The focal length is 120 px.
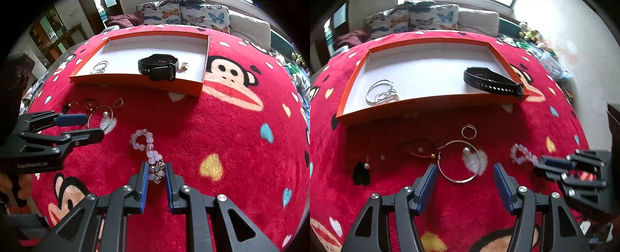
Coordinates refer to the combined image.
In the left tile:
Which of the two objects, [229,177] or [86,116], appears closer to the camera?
[229,177]

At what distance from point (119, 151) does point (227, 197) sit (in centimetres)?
12.6

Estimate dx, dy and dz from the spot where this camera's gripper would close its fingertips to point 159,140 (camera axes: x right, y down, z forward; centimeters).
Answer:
(0.3, -2.9, 1.2)

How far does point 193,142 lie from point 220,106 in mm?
68

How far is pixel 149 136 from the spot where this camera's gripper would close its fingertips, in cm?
3.7

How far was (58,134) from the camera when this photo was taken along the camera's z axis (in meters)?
0.18

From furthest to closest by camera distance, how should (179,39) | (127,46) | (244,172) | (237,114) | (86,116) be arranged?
(127,46)
(179,39)
(86,116)
(237,114)
(244,172)

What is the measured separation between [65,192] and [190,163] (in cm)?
19.3

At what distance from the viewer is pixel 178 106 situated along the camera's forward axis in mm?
155

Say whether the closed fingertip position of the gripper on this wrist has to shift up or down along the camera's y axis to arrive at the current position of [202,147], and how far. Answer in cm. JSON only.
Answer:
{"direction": "up", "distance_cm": 2.0}

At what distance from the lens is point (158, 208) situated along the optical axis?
0.364ft

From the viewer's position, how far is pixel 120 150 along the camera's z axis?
0.473 feet

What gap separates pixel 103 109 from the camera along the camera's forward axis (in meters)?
0.17

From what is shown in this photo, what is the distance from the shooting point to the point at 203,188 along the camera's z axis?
0.11 metres

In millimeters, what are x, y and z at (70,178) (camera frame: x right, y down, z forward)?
(-130, 68, 139)

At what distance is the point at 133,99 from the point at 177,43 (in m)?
0.19

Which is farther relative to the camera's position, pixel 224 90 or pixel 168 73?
pixel 224 90

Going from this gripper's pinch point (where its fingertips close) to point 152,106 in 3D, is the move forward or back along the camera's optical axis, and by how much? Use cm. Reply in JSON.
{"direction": "forward", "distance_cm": 3.2}

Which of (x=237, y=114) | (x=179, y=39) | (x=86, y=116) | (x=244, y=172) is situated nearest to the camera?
(x=244, y=172)

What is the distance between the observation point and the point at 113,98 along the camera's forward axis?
181 millimetres

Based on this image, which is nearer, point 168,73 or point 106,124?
point 168,73

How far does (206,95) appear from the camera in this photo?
156 millimetres

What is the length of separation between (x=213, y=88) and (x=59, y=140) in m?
0.20

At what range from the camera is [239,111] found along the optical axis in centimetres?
13.8

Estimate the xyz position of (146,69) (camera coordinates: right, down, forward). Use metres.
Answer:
(-0.011, -0.083, 0.136)

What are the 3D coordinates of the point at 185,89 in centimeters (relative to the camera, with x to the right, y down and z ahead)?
(4.0, -5.9, 15.0)

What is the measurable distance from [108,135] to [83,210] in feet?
0.38
